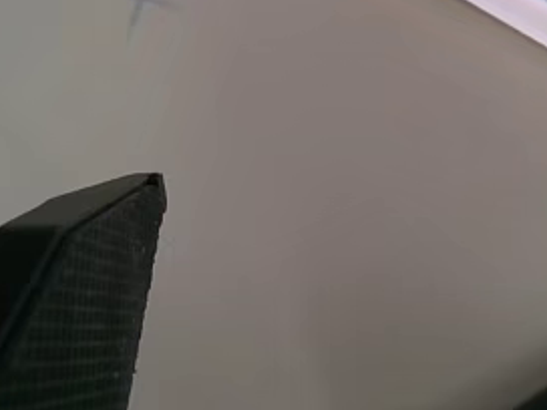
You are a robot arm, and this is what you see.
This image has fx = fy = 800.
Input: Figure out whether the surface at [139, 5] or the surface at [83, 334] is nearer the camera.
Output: surface at [83, 334]
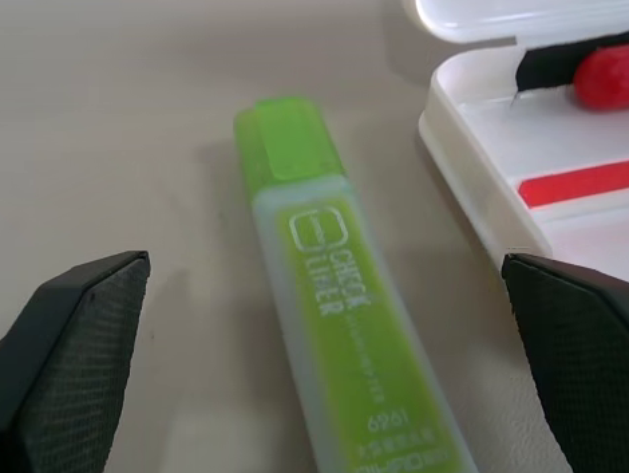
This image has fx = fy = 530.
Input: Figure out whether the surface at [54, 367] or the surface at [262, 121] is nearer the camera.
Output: surface at [54, 367]
